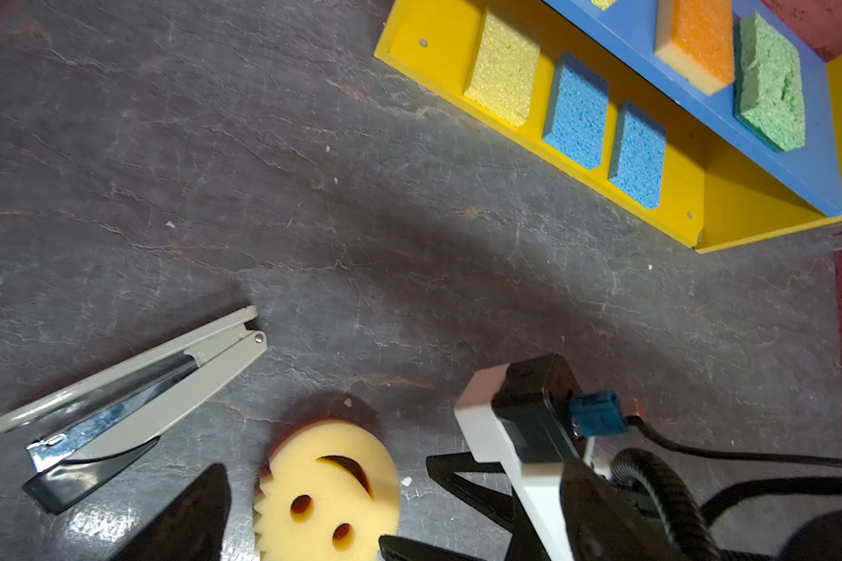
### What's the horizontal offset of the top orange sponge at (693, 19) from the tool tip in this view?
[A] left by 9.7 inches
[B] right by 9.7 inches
B

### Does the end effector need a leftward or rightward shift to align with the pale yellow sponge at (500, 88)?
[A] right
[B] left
A

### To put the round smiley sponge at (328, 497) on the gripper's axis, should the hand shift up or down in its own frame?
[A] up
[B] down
B

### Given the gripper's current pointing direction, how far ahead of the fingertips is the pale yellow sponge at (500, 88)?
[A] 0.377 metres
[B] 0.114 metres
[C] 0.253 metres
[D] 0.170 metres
A

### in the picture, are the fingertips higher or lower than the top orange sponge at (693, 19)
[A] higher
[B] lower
B

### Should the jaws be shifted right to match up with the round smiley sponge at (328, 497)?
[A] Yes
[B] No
B

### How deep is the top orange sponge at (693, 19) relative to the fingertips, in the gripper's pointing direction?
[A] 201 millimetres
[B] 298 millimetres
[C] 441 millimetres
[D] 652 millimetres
B

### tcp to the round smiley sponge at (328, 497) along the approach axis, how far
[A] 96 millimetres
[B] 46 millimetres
A

